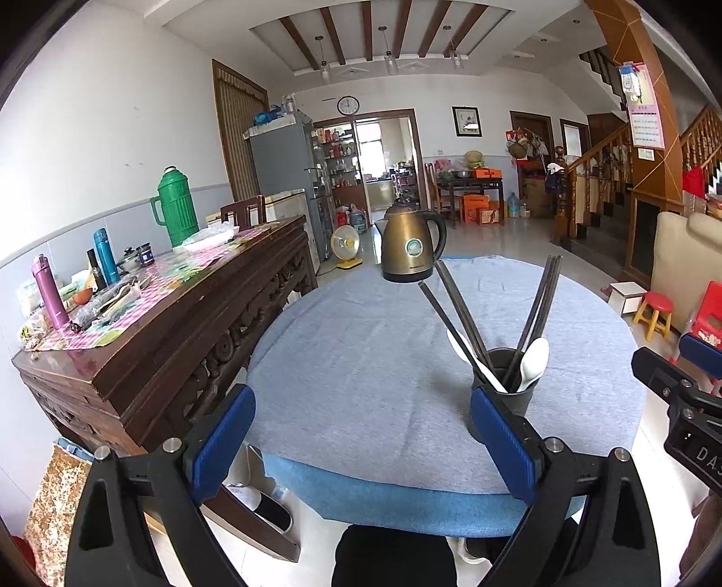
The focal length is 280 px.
> What distance is the spot at pixel 412,426 from the camera at, in centimeters? Answer in JSON.
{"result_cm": 34.2}
> What distance is the green thermos at 177,207 from the camera at, in centimeters? Answer in JSON.
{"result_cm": 77.6}
> What distance is the chopsticks at 464,313 from the camera at, in centimeters? Answer in JSON.
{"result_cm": 28.2}
> What distance is the spot at pixel 522,151 from the camera at, in centimeters? Answer in JSON.
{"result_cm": 377.0}
> What distance is the dark wooden sideboard at 181,325 from the camera at, in centimeters? Answer in JSON.
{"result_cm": 36.3}
> What distance is the spot at pixel 368,272 from the camera at, in centimeters? Answer in JSON.
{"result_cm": 88.6}
> How far is the spot at pixel 149,173 from me, looking through this camera, in centimeters? Answer in JSON.
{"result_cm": 116.7}
> Which of the spot at pixel 460,258 and the spot at pixel 395,332 is at the front, depth-wise? Answer in JSON.
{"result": "spot at pixel 395,332"}
